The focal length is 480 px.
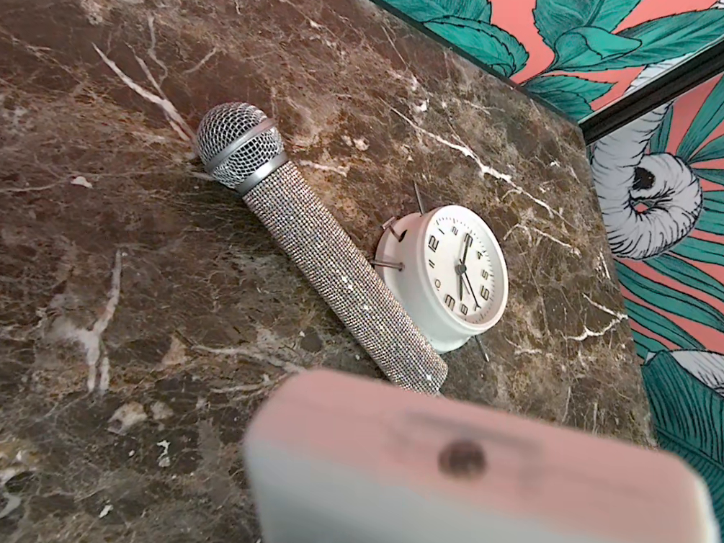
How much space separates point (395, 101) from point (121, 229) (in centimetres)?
27.5

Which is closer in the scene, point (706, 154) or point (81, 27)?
point (81, 27)

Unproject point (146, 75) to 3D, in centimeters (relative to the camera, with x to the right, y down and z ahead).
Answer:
(-13.4, -12.0, 34.0)

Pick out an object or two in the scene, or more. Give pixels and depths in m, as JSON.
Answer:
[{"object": "round white clock", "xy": [454, 272], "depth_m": 0.392}, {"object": "glittery microphone", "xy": [325, 258], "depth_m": 0.336}]

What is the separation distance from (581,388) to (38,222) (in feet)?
1.649

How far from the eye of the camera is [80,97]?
1.029ft

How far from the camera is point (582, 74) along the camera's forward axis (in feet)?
2.212

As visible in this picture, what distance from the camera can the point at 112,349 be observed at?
289 mm

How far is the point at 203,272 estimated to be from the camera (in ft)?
1.070

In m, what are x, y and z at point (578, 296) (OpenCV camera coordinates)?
(0.276, 0.029, 0.580)

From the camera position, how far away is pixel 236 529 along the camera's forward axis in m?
0.298

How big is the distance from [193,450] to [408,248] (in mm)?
184

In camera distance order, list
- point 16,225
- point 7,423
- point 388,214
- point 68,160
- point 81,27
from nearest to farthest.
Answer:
1. point 7,423
2. point 16,225
3. point 68,160
4. point 81,27
5. point 388,214

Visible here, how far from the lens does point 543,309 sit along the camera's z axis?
526 millimetres

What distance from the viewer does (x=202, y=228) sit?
332 mm

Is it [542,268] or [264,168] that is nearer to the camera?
[264,168]

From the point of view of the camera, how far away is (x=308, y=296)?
362 mm

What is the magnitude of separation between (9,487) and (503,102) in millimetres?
569
